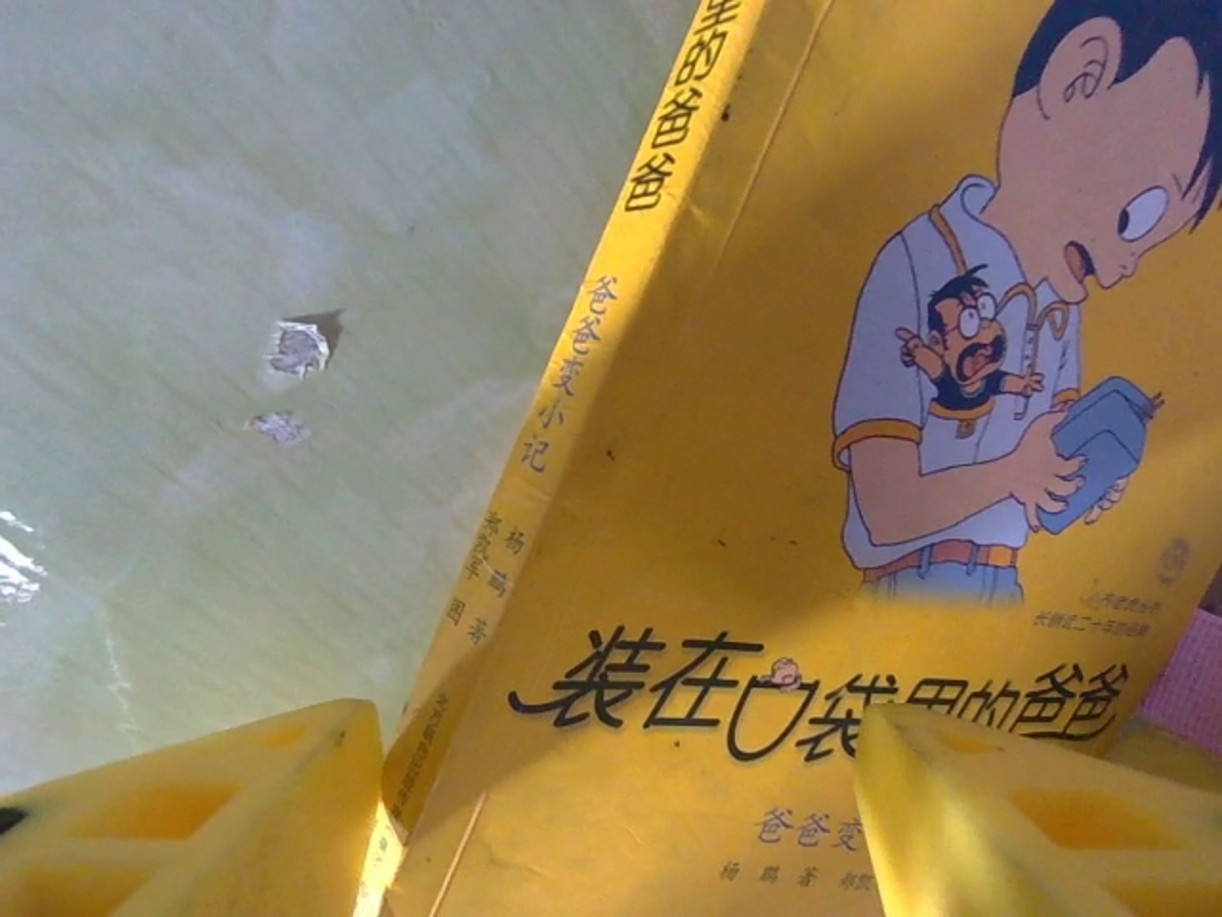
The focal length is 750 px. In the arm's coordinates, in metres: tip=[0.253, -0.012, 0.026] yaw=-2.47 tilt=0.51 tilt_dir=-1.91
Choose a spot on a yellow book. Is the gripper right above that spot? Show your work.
Yellow book: pixel (871, 440)
Spot straight below the gripper: (616, 688)
Gap right in the picture ~ 0.038 m
Gap up in the picture ~ 0.030 m
Picture right, in the arm's axes = (cos(yaw), sin(yaw)) = (cos(-2.47), sin(-2.47)) = (-0.783, -0.622)
Picture up, in the arm's axes = (-sin(yaw), cos(yaw)) = (0.622, -0.783)
Move = gap right * picture right + gap up * picture up = 0.038 * (-0.783, -0.622) + 0.030 * (0.622, -0.783) = (-0.011, -0.047) m
Goal = tip + move = (0.253, -0.012) + (-0.011, -0.047) = (0.242, -0.059) m
Length of the move = sqrt((-0.011)**2 + (-0.047)**2) = 0.048 m
Lined up (within 0.02 m)? 0.048 >= 0.02, so no
